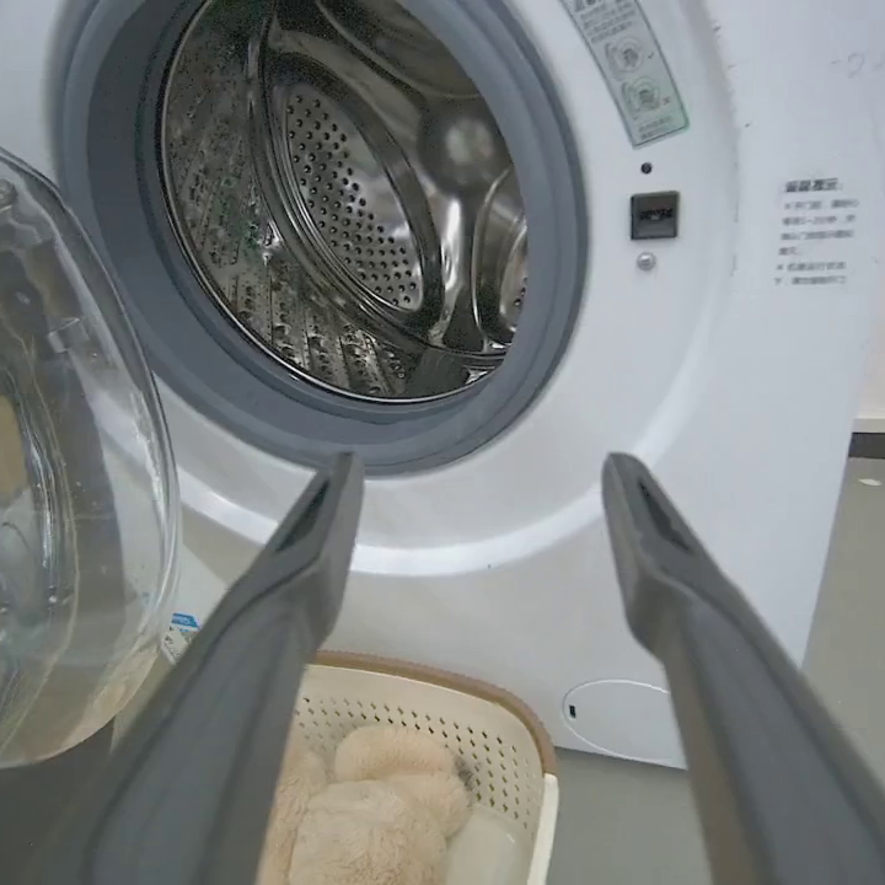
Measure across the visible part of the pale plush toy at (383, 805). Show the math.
Actual span ≈ 12.6 cm
Opposite edges: (307, 805), (468, 805)
Span in the image = 468 − 307 = 161 px
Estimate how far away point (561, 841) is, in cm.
49.8
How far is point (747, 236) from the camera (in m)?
0.266
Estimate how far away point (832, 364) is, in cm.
28.6
